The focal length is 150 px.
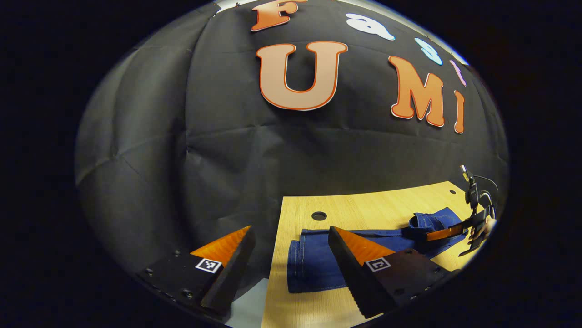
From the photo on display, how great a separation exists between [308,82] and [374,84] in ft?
0.81

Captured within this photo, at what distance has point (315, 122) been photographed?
0.49 metres

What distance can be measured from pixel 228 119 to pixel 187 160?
9.33 inches

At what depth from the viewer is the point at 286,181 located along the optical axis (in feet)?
2.06

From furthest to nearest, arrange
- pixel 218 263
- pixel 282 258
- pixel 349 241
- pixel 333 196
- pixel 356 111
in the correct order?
pixel 333 196 > pixel 356 111 > pixel 282 258 > pixel 349 241 > pixel 218 263

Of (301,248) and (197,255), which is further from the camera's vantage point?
(301,248)

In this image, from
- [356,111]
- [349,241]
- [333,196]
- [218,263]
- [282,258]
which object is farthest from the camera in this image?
[333,196]

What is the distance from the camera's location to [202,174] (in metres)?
0.51

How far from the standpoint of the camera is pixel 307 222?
1.593 feet

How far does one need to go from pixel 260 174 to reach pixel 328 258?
0.43m

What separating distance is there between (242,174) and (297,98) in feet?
1.28

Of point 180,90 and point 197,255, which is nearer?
point 197,255

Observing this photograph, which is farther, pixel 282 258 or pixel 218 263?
pixel 282 258

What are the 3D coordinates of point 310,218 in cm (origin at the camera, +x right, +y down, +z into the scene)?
(7.8, 22.0, 50.9)

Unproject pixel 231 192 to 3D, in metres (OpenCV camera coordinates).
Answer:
(-0.249, 0.122, 0.580)

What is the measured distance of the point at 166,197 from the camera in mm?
340

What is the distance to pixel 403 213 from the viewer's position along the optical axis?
45.1cm

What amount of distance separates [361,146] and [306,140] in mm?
225

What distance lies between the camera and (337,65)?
0.34 meters

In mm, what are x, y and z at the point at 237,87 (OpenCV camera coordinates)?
(-185, -315, 417)

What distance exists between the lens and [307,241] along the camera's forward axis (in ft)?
1.26

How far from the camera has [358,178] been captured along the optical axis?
606 mm

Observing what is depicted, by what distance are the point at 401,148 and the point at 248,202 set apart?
0.75 metres
